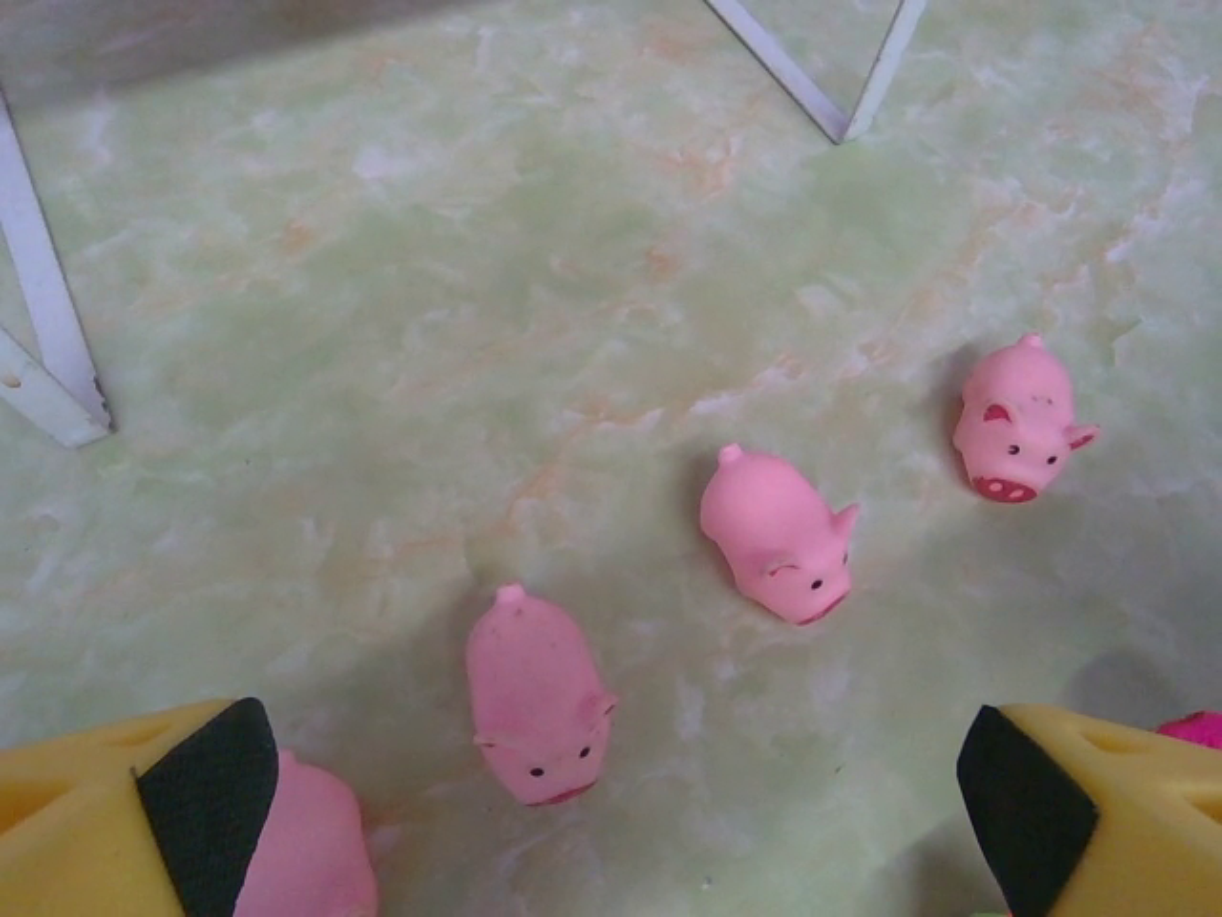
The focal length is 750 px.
- How far does the corner pig at column 1016, row 434 sit from the toy at column 783, row 543? Use cm. Answer in a sentence.
- My estimate is 7.9 cm.
- I need the width of the toy at column 783, row 543. Use cm. Tell me briefly.
- 4.3 cm wide.
- Does the corner pig at column 1016, row 434 stretch wider than 1 cm? (yes/no)
- Yes
- How far into the scene is the corner pig at column 1016, row 434, counting from the camera? Use cm. Answer in a sentence.
- I'd say 21.0 cm.
- What's the distance from my viewpoint to the toy at column 783, row 543? Use cm. Answer in a sentence.
- It's roughly 18.9 cm from the lens.
